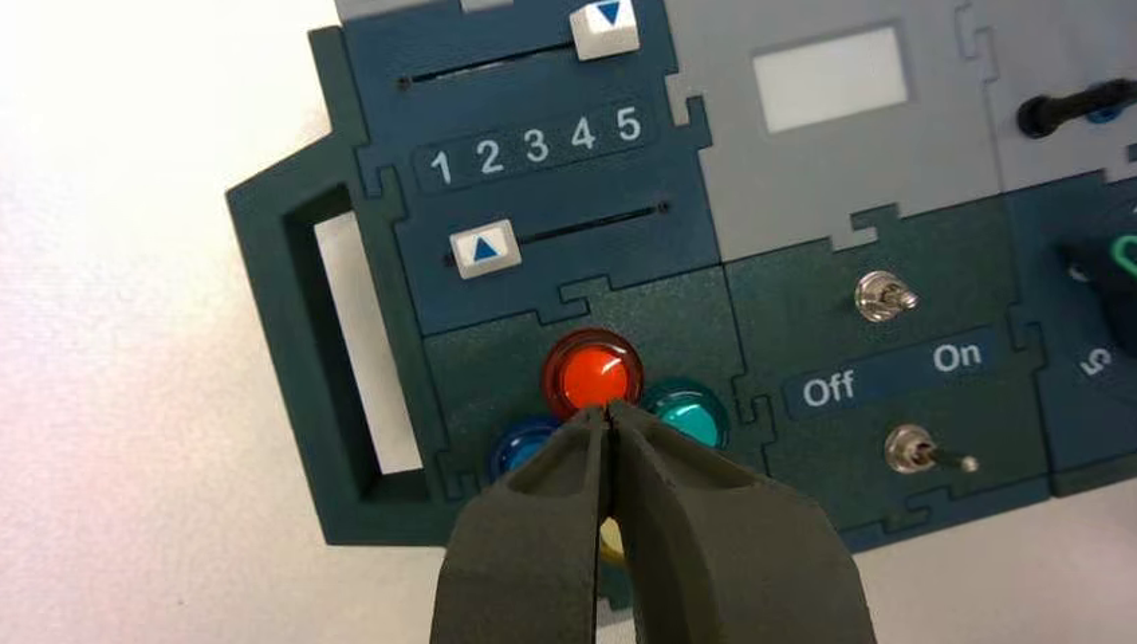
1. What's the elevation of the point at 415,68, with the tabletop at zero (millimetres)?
Approx. 85 mm
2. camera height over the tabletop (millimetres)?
Approx. 270 mm
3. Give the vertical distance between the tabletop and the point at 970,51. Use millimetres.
Approx. 83 mm
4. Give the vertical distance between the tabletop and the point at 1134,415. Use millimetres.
Approx. 86 mm
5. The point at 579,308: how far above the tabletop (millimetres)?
Approx. 85 mm
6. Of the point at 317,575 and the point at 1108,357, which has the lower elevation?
The point at 317,575
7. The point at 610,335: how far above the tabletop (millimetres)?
Approx. 87 mm
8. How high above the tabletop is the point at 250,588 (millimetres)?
Approx. 0 mm
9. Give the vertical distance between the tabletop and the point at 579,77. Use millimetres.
Approx. 84 mm
